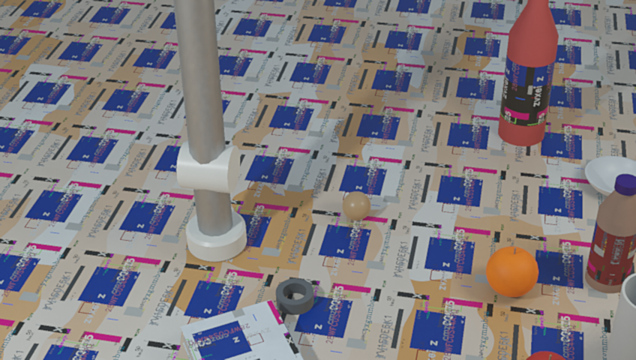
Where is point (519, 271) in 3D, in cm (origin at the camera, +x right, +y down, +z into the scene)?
(26.3, 11.9, 125.4)

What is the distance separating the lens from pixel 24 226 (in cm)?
143.2

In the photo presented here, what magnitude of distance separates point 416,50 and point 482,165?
1.239ft

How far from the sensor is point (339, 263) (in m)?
1.354

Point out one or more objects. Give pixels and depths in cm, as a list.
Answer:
- bottle [613, 238]: 123.9 cm

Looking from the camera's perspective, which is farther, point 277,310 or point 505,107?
point 505,107

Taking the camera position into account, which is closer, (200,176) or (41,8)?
(200,176)

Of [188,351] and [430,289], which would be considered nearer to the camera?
[188,351]

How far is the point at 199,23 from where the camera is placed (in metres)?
1.162

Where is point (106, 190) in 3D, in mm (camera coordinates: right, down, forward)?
(-331, 16, 1500)

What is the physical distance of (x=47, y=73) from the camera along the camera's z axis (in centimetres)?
178.6

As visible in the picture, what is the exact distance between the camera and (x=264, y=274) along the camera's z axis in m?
1.340

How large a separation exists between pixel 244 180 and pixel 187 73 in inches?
13.39

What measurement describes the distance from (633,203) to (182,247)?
0.624m

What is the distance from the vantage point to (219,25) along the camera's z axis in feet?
6.314

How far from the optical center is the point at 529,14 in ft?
4.761

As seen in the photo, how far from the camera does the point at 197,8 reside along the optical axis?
1151 mm

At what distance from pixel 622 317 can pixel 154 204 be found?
0.707 metres
